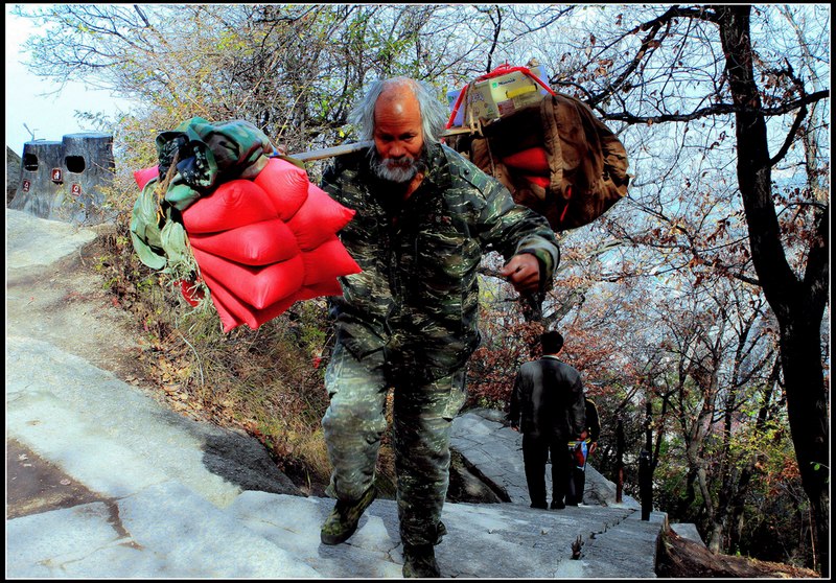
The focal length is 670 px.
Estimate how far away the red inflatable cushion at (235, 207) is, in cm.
245.1
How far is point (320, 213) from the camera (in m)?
2.648
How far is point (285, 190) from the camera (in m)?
2.543
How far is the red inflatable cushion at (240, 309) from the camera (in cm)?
255.3
